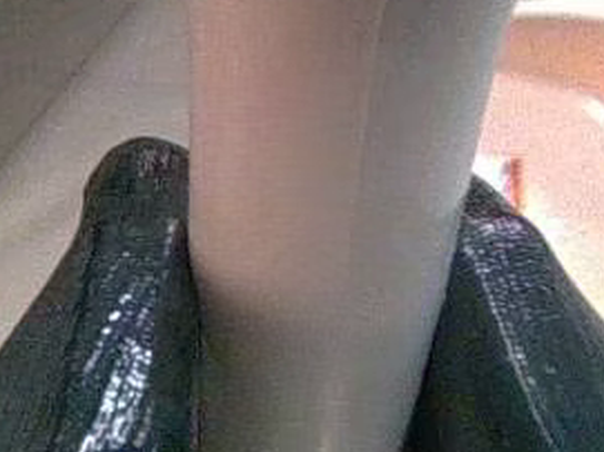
Given 16 cm, is the surface at (x=152, y=301) nearer the camera than that? Write 1 for yes and 0 for no.

1

distance from camera to the surface at (x=333, y=404) in cm? Just the number.

7.5

Tell me the distance from the camera to the surface at (x=137, y=299). Answer in cm. Just the number.

6.4

From the camera, how far is the surface at (x=380, y=352) in cm? Just the number.

7.2

